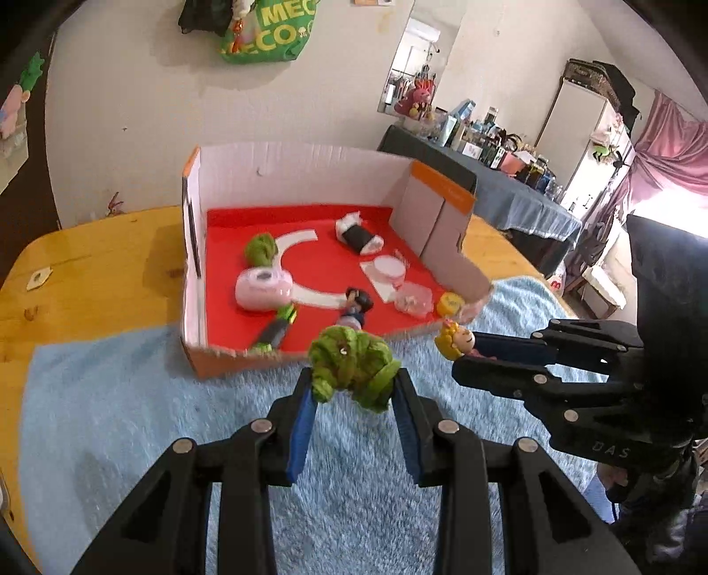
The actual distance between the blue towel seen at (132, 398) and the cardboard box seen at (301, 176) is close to 29.6 cm.
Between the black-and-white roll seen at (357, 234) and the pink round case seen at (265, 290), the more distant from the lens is the black-and-white roll.
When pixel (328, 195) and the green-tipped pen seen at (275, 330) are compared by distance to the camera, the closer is the green-tipped pen seen at (275, 330).
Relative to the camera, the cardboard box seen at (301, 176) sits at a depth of 30.3 cm.
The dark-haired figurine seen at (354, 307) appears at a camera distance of 23.5 cm.
